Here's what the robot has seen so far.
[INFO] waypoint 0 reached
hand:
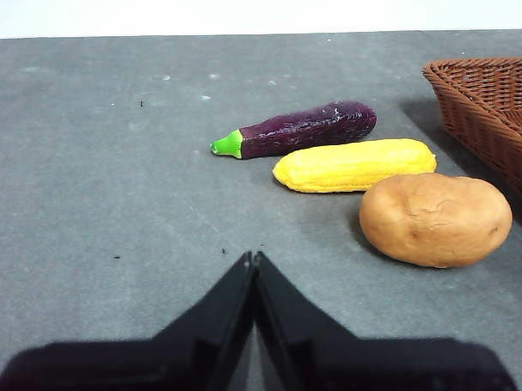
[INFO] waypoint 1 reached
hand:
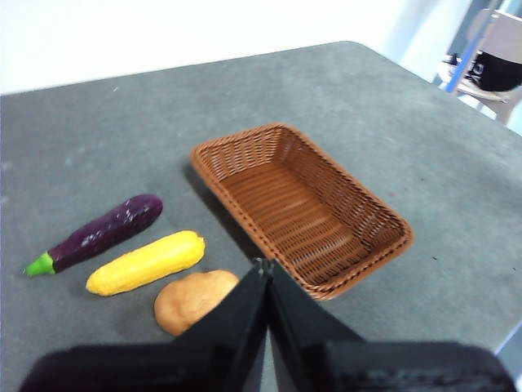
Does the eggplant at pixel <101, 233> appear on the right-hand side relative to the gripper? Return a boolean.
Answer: False
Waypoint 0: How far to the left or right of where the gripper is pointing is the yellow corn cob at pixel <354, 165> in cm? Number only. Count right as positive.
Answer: 8.3
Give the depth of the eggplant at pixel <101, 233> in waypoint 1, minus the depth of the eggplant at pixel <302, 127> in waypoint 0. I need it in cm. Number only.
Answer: 7.3
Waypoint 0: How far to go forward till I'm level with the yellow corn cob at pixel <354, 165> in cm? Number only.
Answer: 18.9
